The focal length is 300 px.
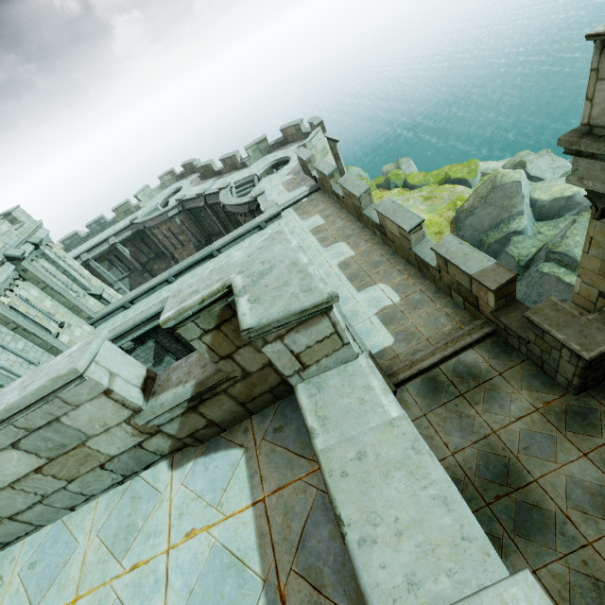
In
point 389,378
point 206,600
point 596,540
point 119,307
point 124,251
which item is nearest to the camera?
point 206,600

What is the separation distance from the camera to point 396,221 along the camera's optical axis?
1024cm

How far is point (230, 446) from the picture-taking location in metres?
3.32

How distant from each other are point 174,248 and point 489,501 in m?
34.4

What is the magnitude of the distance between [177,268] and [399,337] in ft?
47.6

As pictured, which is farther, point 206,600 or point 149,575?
point 149,575

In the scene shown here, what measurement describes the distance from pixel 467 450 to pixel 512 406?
55.1 inches

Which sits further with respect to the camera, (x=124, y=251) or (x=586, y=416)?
(x=124, y=251)

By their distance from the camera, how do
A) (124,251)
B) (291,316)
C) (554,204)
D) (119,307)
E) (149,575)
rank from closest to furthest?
(291,316), (149,575), (119,307), (554,204), (124,251)

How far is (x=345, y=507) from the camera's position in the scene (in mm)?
1745

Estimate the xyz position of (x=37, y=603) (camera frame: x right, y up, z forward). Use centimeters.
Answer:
(-266, -302, 303)

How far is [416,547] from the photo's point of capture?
1.54 metres

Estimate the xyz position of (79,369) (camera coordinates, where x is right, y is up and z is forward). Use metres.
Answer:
(-1.88, -0.56, 2.55)

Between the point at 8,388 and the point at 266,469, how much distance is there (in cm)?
267

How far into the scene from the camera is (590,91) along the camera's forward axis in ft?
13.4

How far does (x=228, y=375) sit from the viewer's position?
299cm

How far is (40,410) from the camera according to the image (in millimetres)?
2652

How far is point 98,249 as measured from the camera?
3347 cm

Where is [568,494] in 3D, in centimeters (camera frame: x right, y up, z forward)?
(470, -340, 534)

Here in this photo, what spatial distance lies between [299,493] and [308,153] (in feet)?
63.7

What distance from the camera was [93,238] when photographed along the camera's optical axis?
117 feet

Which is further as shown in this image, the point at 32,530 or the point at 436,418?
the point at 436,418

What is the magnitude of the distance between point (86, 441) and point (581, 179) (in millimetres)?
7591
